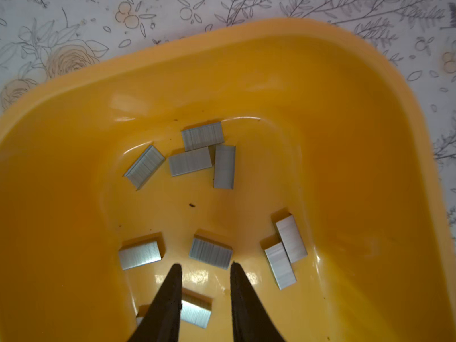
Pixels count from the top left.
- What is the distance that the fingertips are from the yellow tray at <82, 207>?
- 7.9 cm
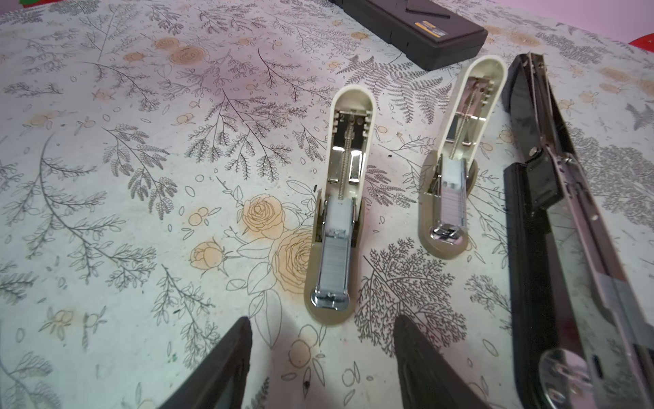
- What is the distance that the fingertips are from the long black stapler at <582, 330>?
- 11.2 cm
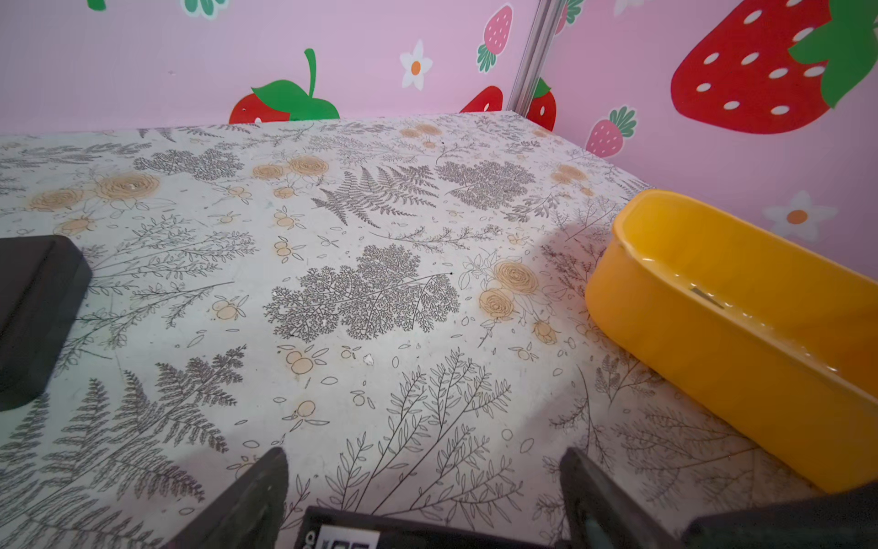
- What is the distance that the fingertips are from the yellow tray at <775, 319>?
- 34.8 cm
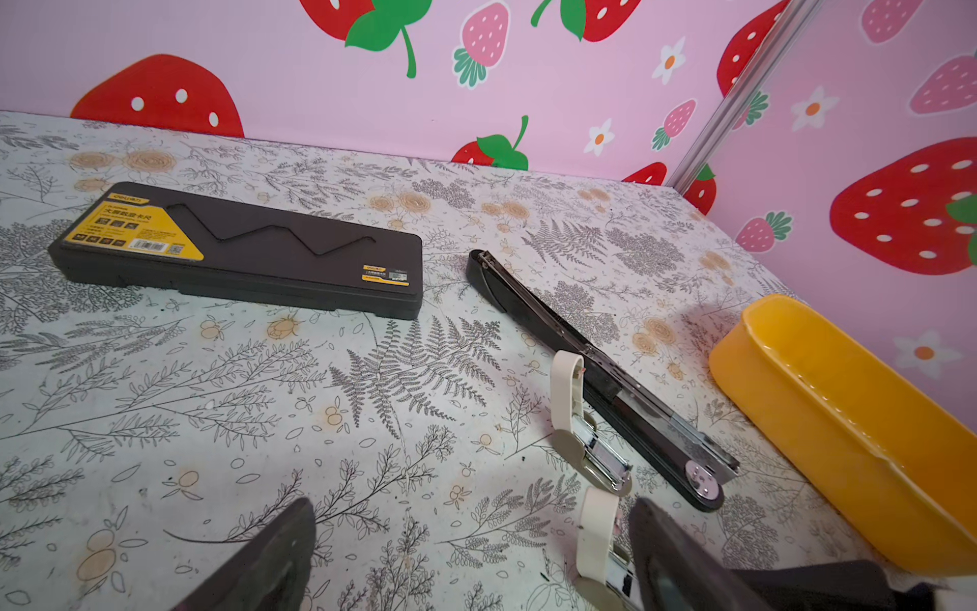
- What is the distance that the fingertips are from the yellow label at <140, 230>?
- 31.2 cm
